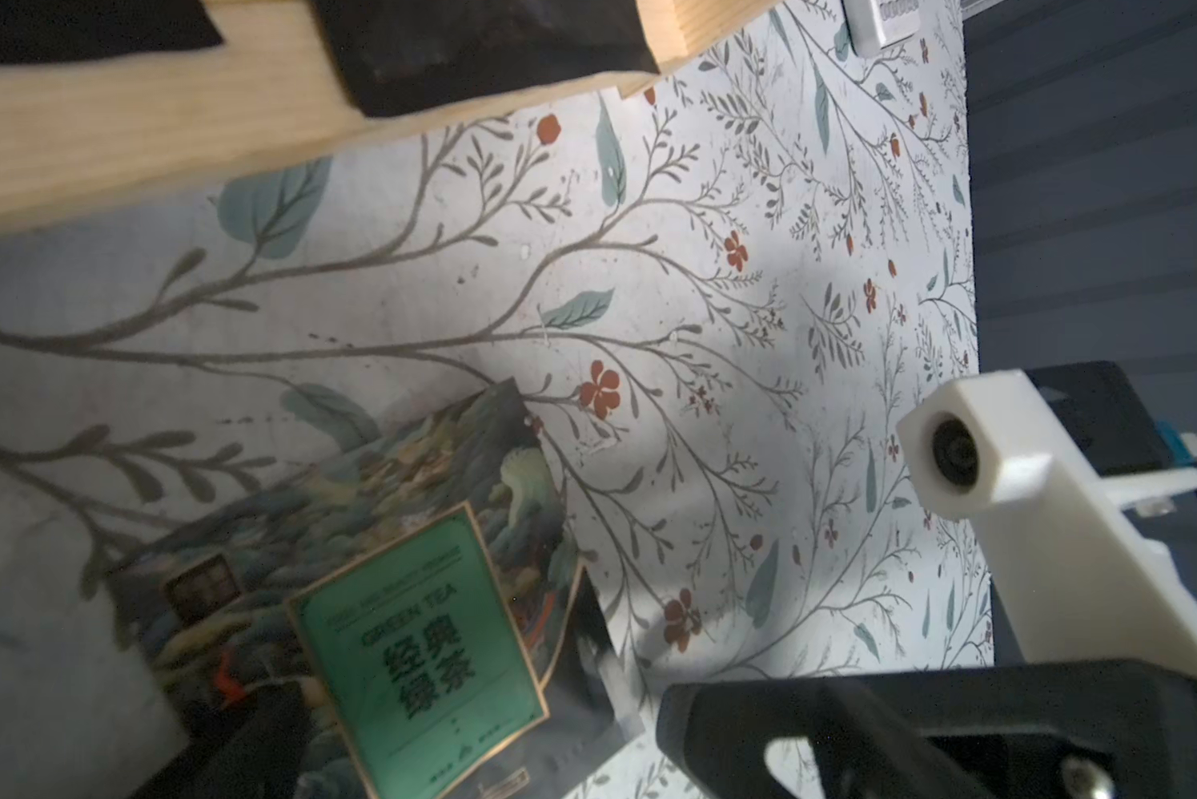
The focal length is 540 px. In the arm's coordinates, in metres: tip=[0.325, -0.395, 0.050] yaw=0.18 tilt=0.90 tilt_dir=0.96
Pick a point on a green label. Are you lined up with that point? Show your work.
Green label: pixel (411, 639)
Spot straight below the gripper: (467, 666)
Gap right in the image ~ -0.013 m
Gap up in the image ~ 0.007 m
Image right, in the arm's axes = (cos(yaw), sin(yaw)) = (cos(0.18), sin(0.18)) = (0.984, 0.179)
Image up, in the arm's axes = (-sin(yaw), cos(yaw)) = (-0.179, 0.984)
Move = gap right * image right + gap up * image up = -0.013 * (0.984, 0.179) + 0.007 * (-0.179, 0.984) = (-0.014, 0.005) m
New position = tip + move = (0.325, -0.395) + (-0.014, 0.005) = (0.311, -0.390) m
Distance to move = sqrt((-0.014)**2 + 0.005**2) = 0.015 m
Lined up (within 0.02 m)? 0.015 < 0.02, so yes
